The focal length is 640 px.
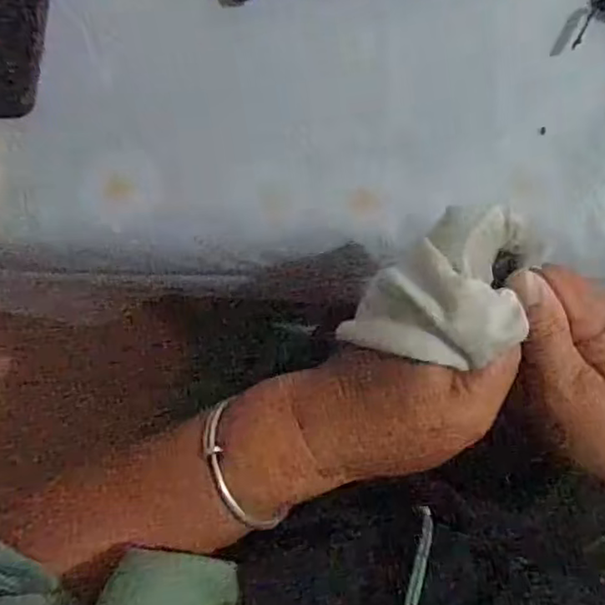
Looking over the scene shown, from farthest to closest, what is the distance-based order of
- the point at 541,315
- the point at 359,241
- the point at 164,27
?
1. the point at 164,27
2. the point at 359,241
3. the point at 541,315

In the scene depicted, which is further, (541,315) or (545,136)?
(545,136)

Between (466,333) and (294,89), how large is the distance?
0.211 meters

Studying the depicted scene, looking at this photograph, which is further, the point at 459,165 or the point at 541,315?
the point at 459,165

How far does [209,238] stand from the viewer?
1.148ft

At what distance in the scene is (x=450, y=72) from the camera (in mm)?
363

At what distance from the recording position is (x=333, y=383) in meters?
0.261

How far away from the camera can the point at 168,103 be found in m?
0.372

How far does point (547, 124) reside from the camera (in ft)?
1.147

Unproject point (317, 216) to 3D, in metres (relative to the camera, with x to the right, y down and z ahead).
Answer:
(0.009, -0.047, 0.353)

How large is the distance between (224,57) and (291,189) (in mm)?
90

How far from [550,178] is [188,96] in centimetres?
20.7

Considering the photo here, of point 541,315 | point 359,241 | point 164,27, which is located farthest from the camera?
point 164,27

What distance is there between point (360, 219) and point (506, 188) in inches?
3.14

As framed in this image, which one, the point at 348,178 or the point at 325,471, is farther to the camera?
the point at 348,178

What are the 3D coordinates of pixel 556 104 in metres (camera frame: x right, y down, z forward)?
(0.141, -0.110, 0.352)

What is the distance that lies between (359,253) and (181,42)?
6.45 inches

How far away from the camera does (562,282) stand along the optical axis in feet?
0.847

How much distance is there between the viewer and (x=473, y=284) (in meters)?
0.225

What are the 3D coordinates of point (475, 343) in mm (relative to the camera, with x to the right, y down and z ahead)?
(62, 14, 225)

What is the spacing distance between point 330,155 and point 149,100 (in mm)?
107

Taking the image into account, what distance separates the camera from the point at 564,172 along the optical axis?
0.341 metres

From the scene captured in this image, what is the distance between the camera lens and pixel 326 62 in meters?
0.376
